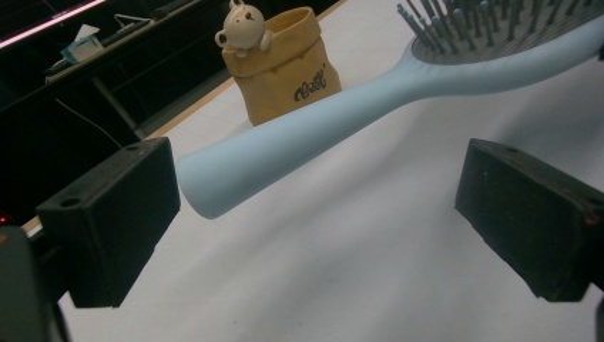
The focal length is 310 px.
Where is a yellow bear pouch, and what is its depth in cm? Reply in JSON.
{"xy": [281, 64], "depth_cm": 21.9}
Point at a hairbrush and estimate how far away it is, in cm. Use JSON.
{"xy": [342, 121], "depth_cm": 12.1}
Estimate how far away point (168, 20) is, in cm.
108.7
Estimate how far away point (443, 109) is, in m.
0.21
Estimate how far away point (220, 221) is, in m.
0.21
